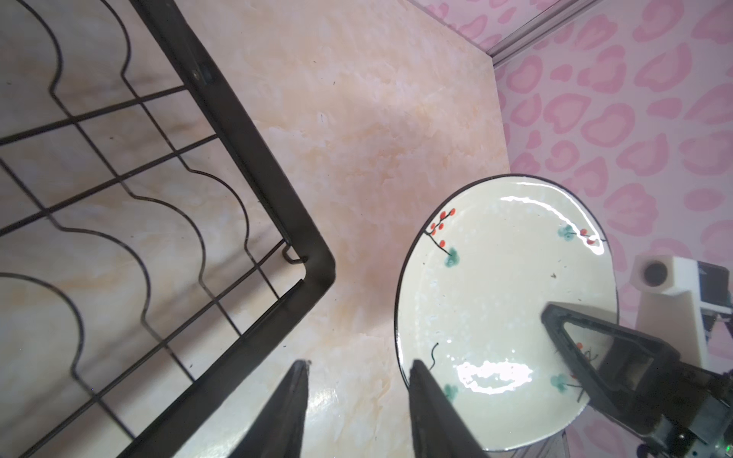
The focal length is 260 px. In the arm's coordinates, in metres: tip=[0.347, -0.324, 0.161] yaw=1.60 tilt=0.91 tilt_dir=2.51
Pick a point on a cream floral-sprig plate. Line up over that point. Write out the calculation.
Cream floral-sprig plate: pixel (495, 296)
Going straight down, the gripper lands at: (247, 326)
Error right in the picture ≈ 0.156 m
Error up in the picture ≈ 0.020 m
Picture right, in the arm's axes = (cos(yaw), sin(yaw)) = (cos(1.60), sin(1.60)) = (-0.029, 1.000)
Picture up, in the arm's axes = (-sin(yaw), cos(yaw)) = (-1.000, -0.029)
Move = error right × picture right + error up × picture up = 0.156 × (-0.029, 1.000) + 0.020 × (-1.000, -0.029) = (-0.025, 0.155) m
New position = tip + move = (0.347, -0.324) + (-0.025, 0.155) = (0.322, -0.169) m
Length of the move = √((-0.025)² + 0.155²) = 0.157 m
Already lined up (within 0.02 m)? 0.157 ≥ 0.02, so no
